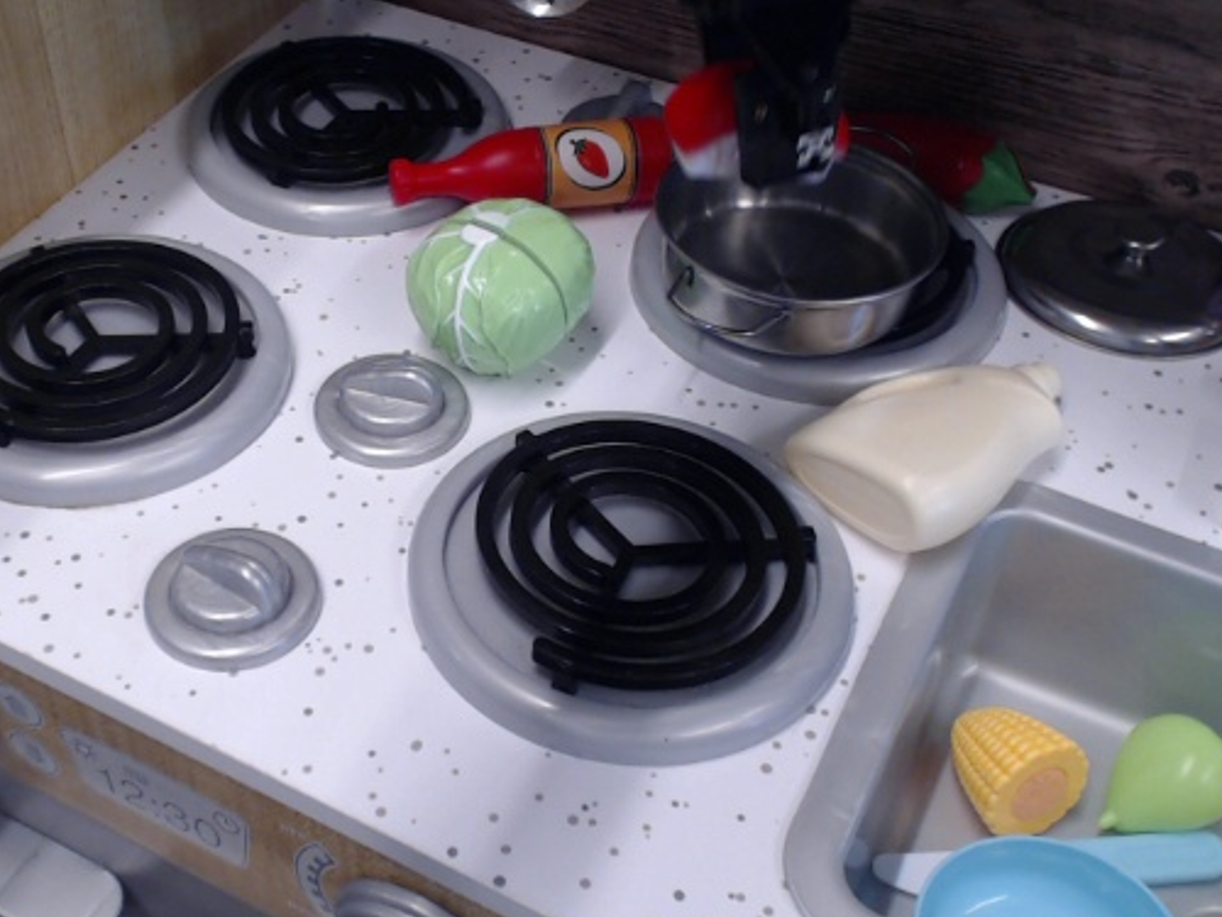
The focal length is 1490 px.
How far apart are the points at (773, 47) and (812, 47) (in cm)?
1.1
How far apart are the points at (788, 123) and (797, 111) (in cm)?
2.2
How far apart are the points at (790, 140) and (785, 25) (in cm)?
3.4
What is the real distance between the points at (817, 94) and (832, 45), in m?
0.020
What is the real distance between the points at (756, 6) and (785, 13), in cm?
1.0
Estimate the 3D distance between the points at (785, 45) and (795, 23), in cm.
0.9
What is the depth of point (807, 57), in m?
0.428
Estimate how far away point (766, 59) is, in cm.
43.1
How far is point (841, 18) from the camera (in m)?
0.434
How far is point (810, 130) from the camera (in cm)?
42.6
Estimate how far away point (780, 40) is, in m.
0.434
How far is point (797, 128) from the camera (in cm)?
42.8
